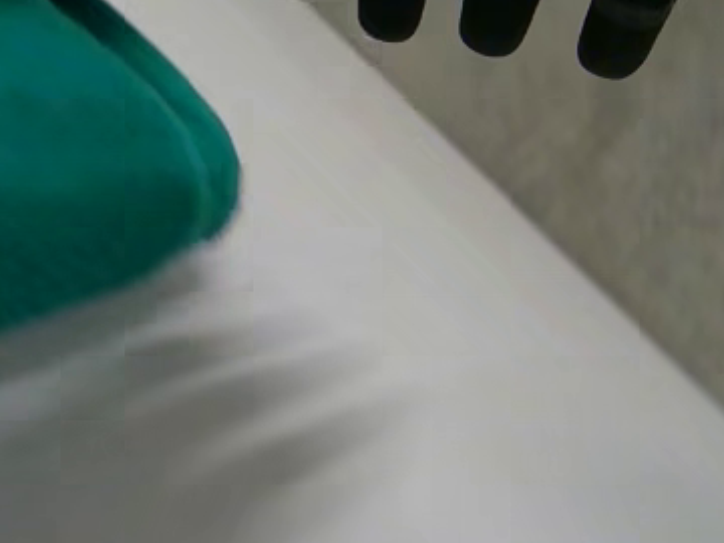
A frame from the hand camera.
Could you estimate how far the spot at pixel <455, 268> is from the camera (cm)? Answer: 47.2 cm
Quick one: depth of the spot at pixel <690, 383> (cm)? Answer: 62.3 cm
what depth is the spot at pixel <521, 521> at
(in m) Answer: 0.308 m
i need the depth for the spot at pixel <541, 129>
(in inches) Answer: 26.6 in
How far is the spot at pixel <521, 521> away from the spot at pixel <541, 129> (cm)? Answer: 43.2 cm
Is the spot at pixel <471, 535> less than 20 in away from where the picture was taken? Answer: Yes
